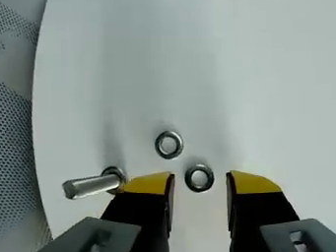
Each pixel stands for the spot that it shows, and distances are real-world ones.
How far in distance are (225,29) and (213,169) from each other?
0.106 m

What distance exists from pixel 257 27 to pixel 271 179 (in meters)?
0.117

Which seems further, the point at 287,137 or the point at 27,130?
the point at 27,130

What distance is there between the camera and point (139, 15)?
6.30 inches

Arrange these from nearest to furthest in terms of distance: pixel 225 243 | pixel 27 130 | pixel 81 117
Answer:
pixel 225 243 → pixel 81 117 → pixel 27 130

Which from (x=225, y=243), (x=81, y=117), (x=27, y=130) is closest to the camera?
(x=225, y=243)

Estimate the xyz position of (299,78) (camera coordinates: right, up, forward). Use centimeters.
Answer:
(9.8, 3.2, 13.1)

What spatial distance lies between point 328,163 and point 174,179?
0.368 ft

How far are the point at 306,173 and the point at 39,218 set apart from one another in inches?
9.74

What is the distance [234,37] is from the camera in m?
0.143

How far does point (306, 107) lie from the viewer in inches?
5.04

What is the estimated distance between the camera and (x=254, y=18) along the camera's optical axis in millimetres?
142

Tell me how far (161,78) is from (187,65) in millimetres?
22

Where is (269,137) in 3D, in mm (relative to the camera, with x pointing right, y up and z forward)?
(68, -10, 131)

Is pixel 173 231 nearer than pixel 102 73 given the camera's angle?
Yes

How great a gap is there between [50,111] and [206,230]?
154 mm

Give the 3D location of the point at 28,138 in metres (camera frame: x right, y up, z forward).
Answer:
(-0.145, -0.021, 0.183)

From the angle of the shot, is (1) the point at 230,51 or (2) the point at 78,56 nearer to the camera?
(1) the point at 230,51

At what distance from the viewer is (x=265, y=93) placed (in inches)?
5.30

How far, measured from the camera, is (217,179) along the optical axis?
13.4cm

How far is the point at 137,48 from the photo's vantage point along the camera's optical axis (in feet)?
0.510

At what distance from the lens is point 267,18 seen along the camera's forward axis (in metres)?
0.141

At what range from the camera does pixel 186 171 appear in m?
0.137
